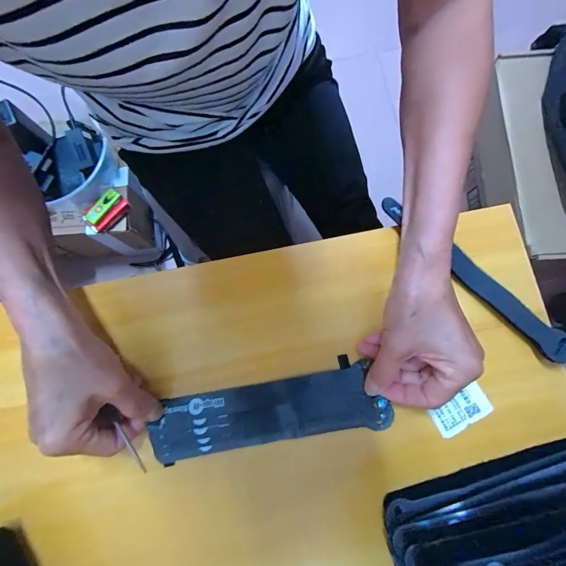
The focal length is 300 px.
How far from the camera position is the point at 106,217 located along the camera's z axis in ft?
2.04

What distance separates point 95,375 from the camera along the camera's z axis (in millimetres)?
207

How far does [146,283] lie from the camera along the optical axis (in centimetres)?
27.4

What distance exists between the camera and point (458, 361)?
206 mm

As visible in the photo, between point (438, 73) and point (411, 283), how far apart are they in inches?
6.20

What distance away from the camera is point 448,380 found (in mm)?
212

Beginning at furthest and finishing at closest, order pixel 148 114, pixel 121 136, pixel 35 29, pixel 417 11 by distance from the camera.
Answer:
pixel 121 136 > pixel 148 114 > pixel 417 11 > pixel 35 29

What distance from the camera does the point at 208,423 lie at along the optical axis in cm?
25.3

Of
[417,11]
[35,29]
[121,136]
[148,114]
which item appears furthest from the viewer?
[121,136]

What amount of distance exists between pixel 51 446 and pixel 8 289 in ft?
0.36

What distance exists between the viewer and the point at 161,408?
0.840 ft

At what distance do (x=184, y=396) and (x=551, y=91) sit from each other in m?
0.66

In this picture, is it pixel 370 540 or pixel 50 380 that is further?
pixel 370 540

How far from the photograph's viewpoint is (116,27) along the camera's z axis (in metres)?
0.21

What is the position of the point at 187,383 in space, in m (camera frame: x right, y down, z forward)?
(-0.083, 0.087, 0.262)

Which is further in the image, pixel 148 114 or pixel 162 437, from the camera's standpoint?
pixel 148 114

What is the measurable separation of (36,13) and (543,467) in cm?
46.9

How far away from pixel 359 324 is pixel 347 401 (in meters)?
0.07

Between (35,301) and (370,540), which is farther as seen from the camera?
(370,540)

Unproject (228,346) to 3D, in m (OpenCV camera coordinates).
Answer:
(-0.050, 0.058, 0.276)

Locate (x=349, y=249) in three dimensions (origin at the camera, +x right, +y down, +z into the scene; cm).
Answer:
(6.3, -3.2, 28.5)

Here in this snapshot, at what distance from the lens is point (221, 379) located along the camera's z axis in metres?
0.27

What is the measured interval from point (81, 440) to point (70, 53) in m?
0.27
